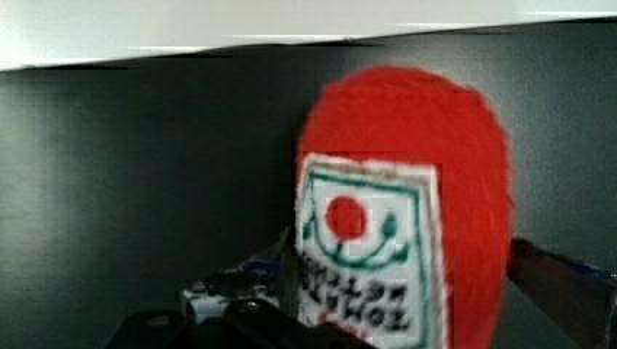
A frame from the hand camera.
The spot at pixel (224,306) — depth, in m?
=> Depth: 0.103 m.
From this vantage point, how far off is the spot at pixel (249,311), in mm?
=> It's about 99 mm away.
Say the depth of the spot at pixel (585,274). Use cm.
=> It's about 13.0 cm away.
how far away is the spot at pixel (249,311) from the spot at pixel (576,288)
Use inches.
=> It's about 3.7 in.
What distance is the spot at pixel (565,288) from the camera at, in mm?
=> 135 mm or so.
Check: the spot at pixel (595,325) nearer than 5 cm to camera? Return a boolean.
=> false
